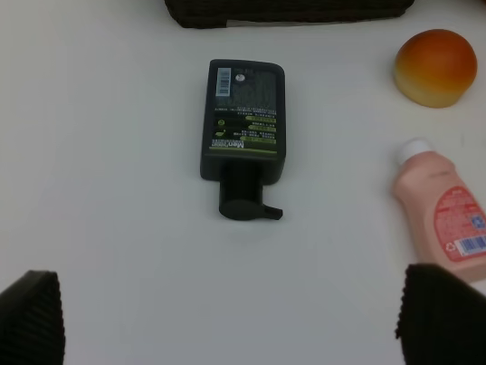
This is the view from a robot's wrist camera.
The true width of the dark green pump bottle seen at <243, 126> is 6.3 centimetres.
Measured from the camera, the dark green pump bottle seen at <243, 126> is 41.7 centimetres away.
